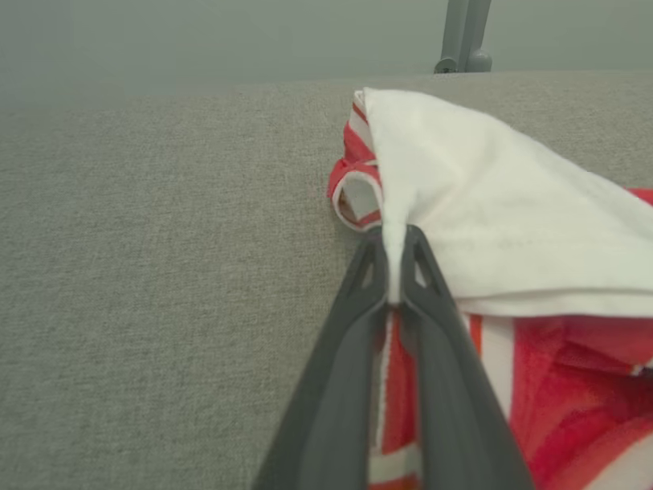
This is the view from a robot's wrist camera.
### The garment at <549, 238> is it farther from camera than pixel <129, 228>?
No

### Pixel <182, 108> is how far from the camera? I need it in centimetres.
I'd estimate 28.0 centimetres.

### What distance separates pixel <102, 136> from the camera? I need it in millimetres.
I'd say 262 millimetres.

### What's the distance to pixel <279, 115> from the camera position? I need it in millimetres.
265 millimetres from the camera.

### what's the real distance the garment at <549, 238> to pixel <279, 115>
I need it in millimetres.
About 203 millimetres apart.

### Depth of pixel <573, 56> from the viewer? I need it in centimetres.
59.0 centimetres.

